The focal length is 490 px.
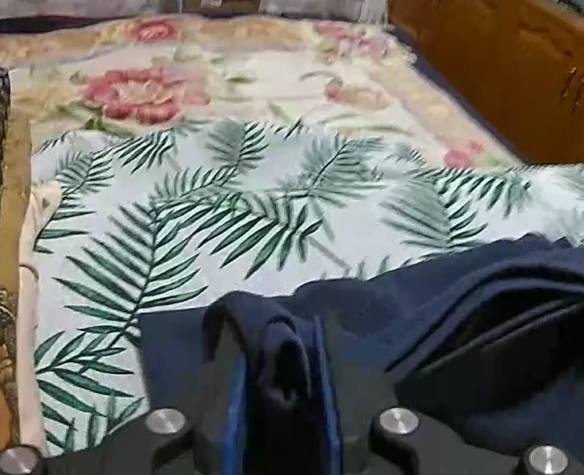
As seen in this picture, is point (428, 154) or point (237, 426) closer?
point (237, 426)

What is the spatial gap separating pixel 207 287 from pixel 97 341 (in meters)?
0.067

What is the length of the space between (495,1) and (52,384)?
1.801 meters

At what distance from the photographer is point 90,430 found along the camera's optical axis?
0.187 metres

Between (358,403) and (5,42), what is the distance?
1.244 m

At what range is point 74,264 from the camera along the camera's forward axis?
0.826 ft

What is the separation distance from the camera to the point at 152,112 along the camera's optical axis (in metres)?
0.868

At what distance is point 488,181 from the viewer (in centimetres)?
37.6

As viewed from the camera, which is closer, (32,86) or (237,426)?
(237,426)

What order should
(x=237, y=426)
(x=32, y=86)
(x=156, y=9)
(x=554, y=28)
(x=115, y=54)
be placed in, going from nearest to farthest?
(x=237, y=426), (x=32, y=86), (x=115, y=54), (x=554, y=28), (x=156, y=9)

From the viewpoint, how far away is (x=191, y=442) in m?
0.076

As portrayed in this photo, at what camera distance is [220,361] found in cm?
10.0

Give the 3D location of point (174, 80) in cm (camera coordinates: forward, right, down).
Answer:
(99.1, -25.4, -33.4)

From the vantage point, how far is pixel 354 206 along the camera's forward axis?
0.327 metres

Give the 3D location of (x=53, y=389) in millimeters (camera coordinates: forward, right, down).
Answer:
(196, -107, 71)

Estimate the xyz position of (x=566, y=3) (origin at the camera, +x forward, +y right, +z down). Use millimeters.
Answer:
(1415, 1003, -824)

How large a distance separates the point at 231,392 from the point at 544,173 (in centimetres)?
40.9

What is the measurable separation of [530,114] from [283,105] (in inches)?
38.36

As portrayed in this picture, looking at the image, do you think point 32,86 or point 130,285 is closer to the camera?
point 130,285

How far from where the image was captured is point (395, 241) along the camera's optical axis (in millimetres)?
310

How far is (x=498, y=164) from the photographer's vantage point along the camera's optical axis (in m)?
0.948

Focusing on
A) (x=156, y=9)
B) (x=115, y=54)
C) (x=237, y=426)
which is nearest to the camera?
(x=237, y=426)

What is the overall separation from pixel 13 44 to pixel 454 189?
109.9cm
